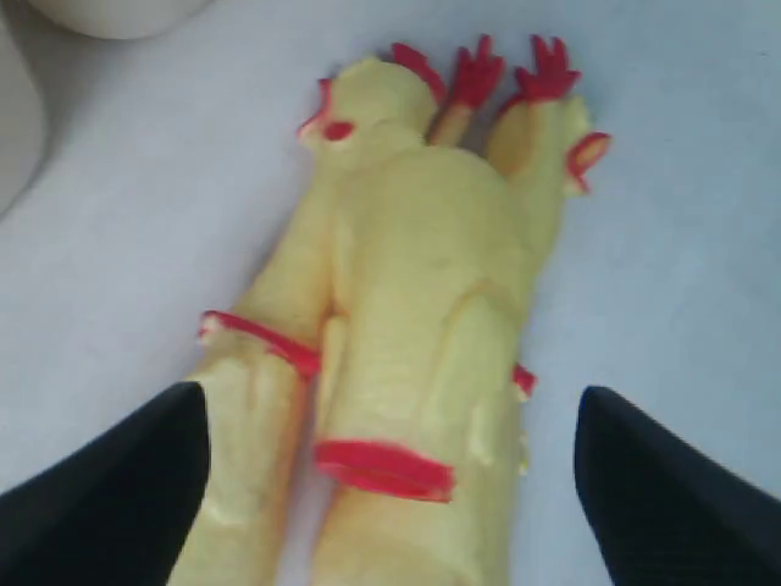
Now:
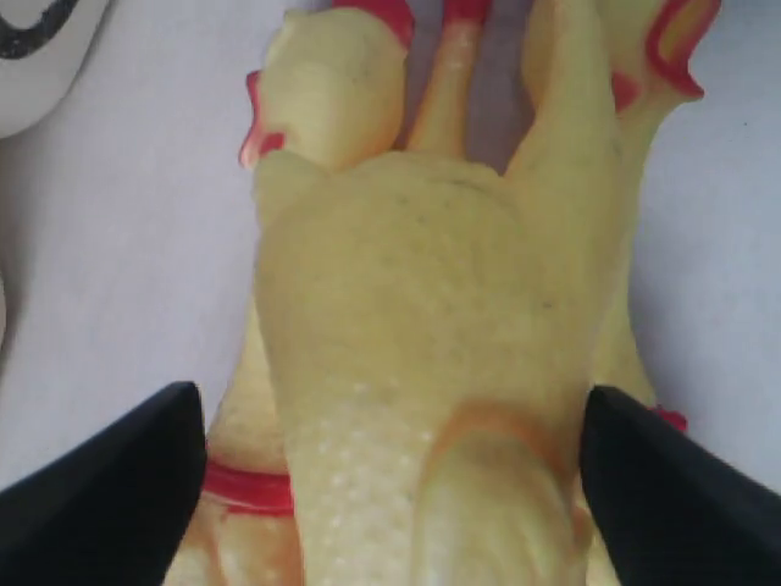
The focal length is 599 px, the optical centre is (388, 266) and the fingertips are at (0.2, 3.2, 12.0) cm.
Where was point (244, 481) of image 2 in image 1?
[277, 337]
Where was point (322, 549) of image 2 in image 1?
[374, 347]
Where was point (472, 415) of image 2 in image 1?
[487, 285]
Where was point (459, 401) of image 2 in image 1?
[482, 276]
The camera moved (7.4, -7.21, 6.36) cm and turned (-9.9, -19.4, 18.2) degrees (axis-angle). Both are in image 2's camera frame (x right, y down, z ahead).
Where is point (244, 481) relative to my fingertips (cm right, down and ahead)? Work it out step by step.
In image 1: (277, 337)
Lens distortion: small
With the camera's turn undone = (277, 337) rotated by (9.9, 19.4, -18.2) degrees = (490, 232)
Shift in y = 232 − 481 = -249 px
Pixels from centre = 232 − 266 = -34 px
Depth = (focal length × move down − pixels from centre × move ahead) / shift = (599 × (-7.21) − (-34) × 6.36) / (-249) = (-4318.79 − (-216.24)) / (-249) = -4102.55 / (-249) = 16.5 cm
Right of the camera = (x − centre x) × depth / focal length = (244 − 388) × 16.5 / 599 = -4.0 cm
Down from the camera = (y − centre y) × depth / focal length = (481 − 266) × 16.5 / 599 = 5.9 cm
Offset = (right, down, depth) − fingertips = (-4.0, 5.9, 16.5) − (0.2, 3.2, 12.0) = (-4.2, 2.7, 4.5) cm
Is that point where the fingertips would close? no
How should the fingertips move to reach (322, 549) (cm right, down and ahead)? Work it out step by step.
In image 1: (374, 347)
Lens distortion: small
With the camera's turn undone = (374, 347) rotated by (9.9, 19.4, -18.2) degrees = (591, 212)
Shift in y = 212 − 549 = -337 px
Pixels from centre = 212 − 266 = -54 px
Depth = (focal length × move down − pixels from centre × move ahead) / shift = (599 × (-7.21) − (-54) × 6.36) / (-337) = (-4318.79 − (-343.44)) / (-337) = -3975.35 / (-337) = 11.8 cm
Right of the camera = (x − centre x) × depth / focal length = (322 − 388) × 11.8 / 599 = -1.3 cm
Down from the camera = (y − centre y) × depth / focal length = (549 − 266) × 11.8 / 599 = 5.6 cm
Offset = (right, down, depth) − fingertips = (-1.3, 5.6, 11.8) − (0.2, 3.2, 12.0) = (-1.5, 2.4, -0.2) cm
Is that point where the fingertips would close? no
